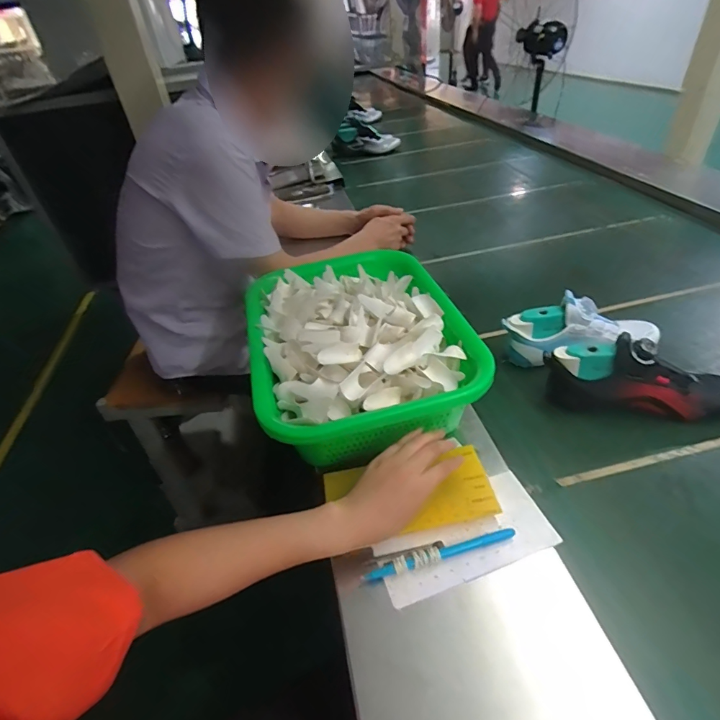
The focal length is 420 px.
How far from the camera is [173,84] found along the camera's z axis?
45.93 inches

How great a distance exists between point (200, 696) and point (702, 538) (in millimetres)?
1034

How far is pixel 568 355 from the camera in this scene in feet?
1.95

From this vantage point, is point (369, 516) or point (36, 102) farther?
point (36, 102)

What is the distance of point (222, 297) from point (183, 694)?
0.87 m

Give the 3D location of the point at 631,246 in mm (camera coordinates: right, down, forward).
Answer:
(646, -270, 1007)

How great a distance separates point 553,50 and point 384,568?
2639mm

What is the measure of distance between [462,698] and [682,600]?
25.7 centimetres

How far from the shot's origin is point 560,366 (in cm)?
61.4

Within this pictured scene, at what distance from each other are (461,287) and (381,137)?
3.692 feet

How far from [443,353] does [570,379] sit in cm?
20.9

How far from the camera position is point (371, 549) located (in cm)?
46.7

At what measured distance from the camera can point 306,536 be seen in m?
0.43

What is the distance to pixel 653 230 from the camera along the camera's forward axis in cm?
102.7

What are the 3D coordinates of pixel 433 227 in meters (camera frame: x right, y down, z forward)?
(0.245, -0.442, 1.419)

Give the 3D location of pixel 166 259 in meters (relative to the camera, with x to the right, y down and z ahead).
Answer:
(-0.390, -0.203, 0.855)

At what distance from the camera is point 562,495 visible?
20.77 inches

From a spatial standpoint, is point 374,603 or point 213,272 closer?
point 374,603

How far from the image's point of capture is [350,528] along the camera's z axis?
0.43 meters

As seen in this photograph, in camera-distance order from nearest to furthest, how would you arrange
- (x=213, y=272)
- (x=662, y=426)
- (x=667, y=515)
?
(x=667, y=515)
(x=662, y=426)
(x=213, y=272)

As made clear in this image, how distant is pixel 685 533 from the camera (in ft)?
1.59

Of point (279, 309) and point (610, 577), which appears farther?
point (279, 309)

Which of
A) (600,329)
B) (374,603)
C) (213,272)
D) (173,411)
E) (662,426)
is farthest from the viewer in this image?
(173,411)
